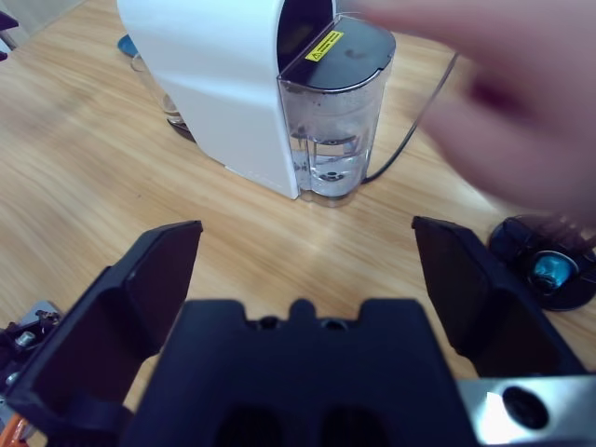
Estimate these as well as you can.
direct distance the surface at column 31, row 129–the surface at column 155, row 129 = 26.4 centimeters
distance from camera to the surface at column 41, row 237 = 38.0 centimeters
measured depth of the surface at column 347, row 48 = 22.9 centimeters
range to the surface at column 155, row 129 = 46.0 centimeters
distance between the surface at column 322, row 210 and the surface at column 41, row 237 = 39.4 centimeters
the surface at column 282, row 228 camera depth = 34.9 centimeters
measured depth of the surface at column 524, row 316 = 6.5 centimeters
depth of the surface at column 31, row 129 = 49.9 centimeters
